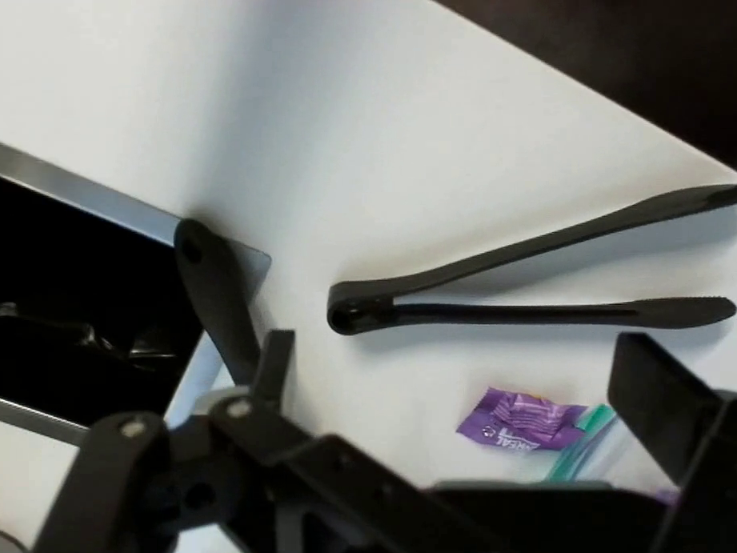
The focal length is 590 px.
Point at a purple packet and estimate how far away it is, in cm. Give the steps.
Pixel: (515, 421)
Edges: (516, 450), (527, 394)
Size in pixels = √((527 - 516)² + (450 - 394)²) = 57 px
Real size ≈ 3.7 cm
Depth = focal length × real size / size in pixels = 590 × 3.7 / 57 = 38.3 cm
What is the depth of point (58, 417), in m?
0.384
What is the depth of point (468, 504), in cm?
9.1
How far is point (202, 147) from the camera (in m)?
0.301
